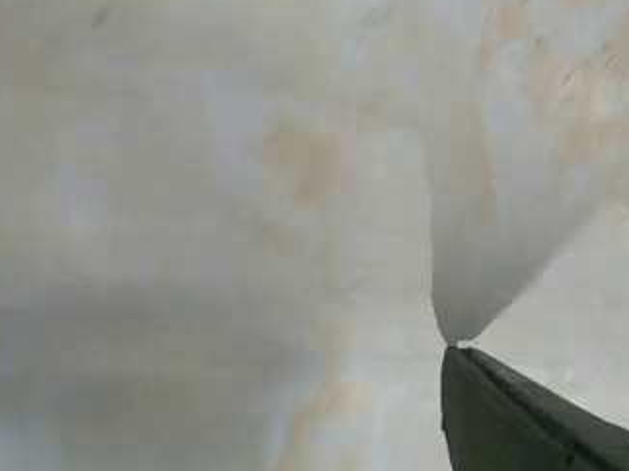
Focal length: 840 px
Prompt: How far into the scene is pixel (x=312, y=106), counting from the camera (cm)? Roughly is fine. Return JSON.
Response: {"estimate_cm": 17}

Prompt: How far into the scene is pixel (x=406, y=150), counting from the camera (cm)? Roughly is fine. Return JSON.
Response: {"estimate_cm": 18}

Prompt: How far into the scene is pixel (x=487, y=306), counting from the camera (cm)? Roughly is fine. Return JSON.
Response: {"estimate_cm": 20}

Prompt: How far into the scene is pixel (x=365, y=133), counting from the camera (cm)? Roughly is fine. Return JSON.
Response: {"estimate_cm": 17}

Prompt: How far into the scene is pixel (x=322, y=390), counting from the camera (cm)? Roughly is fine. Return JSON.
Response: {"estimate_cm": 18}

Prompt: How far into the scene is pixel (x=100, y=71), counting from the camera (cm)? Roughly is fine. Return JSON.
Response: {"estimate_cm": 15}

